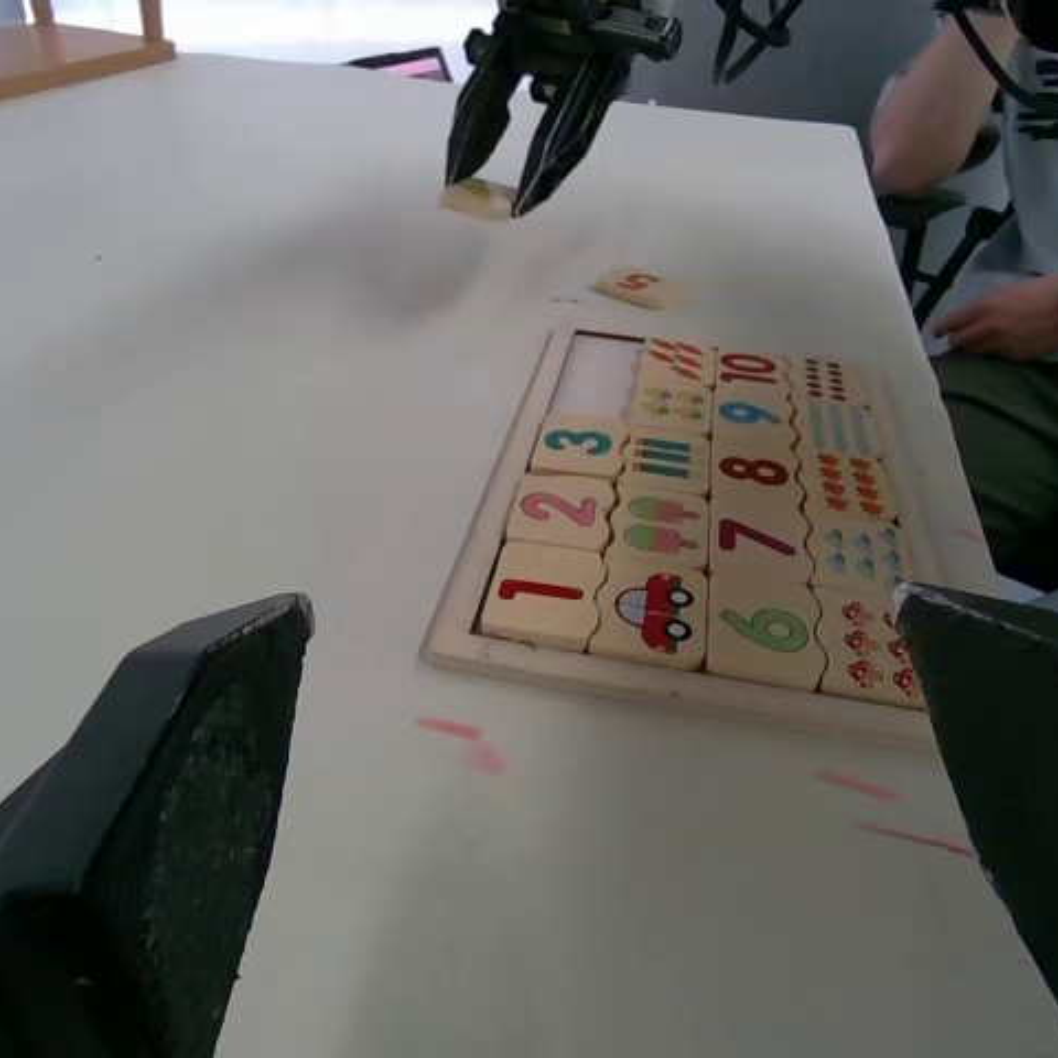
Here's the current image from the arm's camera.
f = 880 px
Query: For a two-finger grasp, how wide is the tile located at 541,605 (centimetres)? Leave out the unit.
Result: 2.7
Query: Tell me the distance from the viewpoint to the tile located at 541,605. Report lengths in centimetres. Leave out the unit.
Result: 22.2
